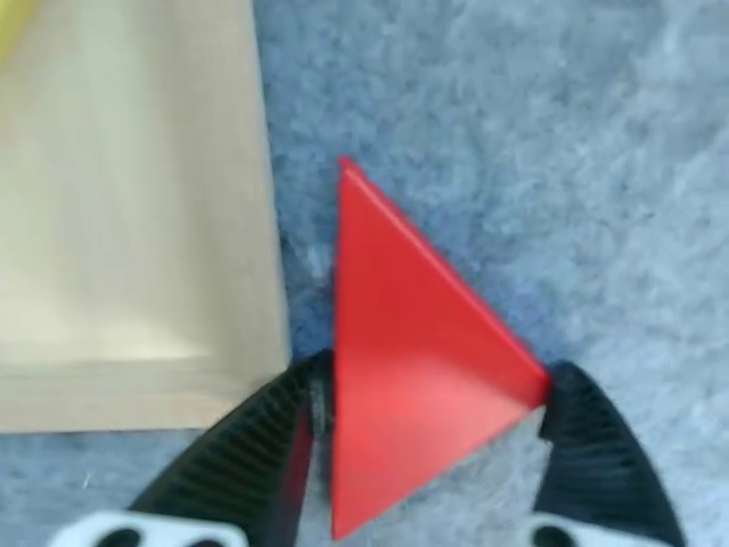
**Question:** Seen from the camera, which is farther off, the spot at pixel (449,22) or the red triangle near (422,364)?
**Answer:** the red triangle near (422,364)

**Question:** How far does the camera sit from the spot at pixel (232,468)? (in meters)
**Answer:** 0.086m

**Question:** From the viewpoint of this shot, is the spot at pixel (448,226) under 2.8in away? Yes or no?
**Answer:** no

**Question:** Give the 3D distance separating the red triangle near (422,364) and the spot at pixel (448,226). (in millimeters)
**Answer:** 29mm

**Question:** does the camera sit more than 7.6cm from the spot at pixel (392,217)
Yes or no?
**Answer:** yes

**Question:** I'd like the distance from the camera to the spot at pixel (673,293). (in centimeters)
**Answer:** 10.9cm

